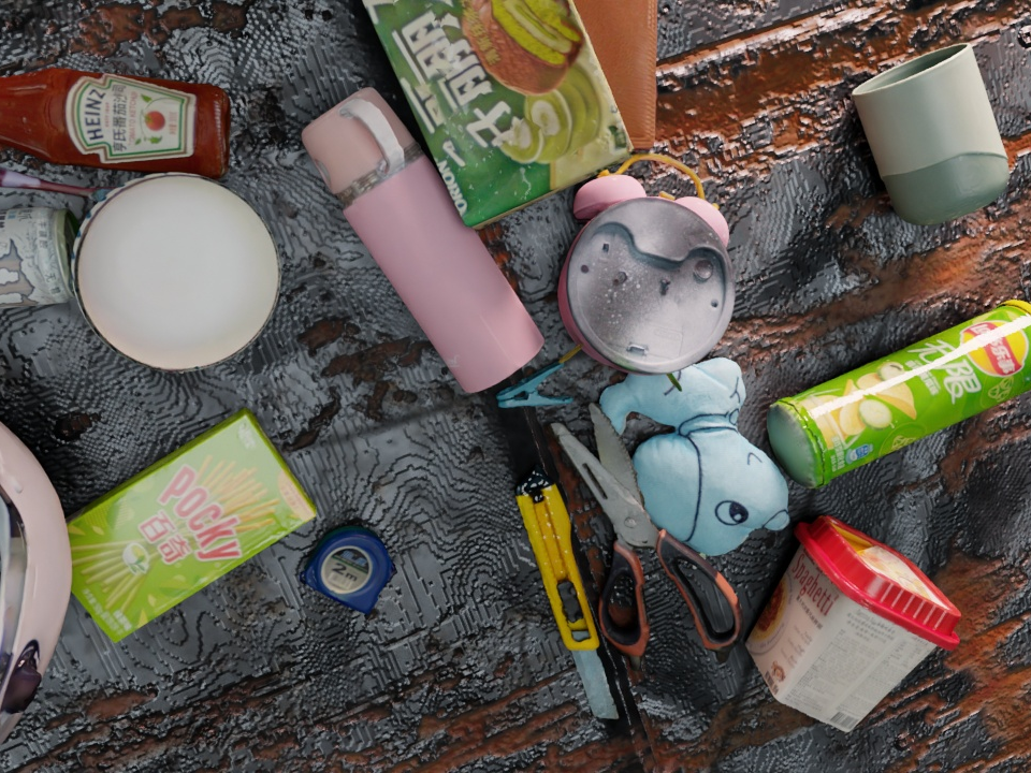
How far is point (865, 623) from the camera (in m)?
0.689
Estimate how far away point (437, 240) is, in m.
0.595
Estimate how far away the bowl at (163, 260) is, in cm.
59.7
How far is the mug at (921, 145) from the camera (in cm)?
71.0
